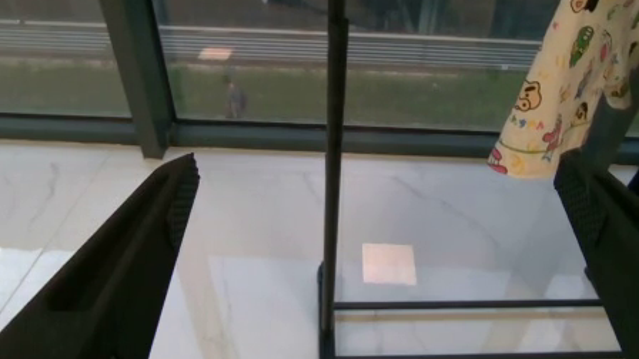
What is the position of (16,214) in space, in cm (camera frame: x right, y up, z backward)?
(-81.6, -9.5, -129.6)

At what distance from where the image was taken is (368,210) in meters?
1.305

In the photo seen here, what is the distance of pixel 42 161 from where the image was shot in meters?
1.459

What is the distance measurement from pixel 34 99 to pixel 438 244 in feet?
4.408

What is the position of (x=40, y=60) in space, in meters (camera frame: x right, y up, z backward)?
(-0.846, 0.363, -1.460)

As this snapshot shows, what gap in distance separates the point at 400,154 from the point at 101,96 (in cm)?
97.4

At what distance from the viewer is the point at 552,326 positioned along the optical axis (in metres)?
1.048

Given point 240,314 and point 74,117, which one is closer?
point 240,314

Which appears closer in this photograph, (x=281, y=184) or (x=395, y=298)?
(x=395, y=298)

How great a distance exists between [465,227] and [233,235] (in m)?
0.624

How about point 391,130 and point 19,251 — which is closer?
point 19,251

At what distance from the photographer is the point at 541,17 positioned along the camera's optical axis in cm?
130.3

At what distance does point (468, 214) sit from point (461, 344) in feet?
1.325

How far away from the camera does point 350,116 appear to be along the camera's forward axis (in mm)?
1552

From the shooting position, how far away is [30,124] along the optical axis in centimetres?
153.5

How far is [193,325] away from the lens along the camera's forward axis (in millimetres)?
1043

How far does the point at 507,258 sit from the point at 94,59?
1317 millimetres

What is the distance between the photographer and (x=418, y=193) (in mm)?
1360

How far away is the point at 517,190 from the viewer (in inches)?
54.69

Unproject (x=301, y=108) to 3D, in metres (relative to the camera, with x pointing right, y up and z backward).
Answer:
(-0.054, 0.229, -1.543)

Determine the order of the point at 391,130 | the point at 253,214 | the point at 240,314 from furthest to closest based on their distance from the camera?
the point at 391,130
the point at 253,214
the point at 240,314

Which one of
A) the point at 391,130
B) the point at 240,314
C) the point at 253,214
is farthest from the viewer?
the point at 391,130

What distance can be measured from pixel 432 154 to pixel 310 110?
426 mm
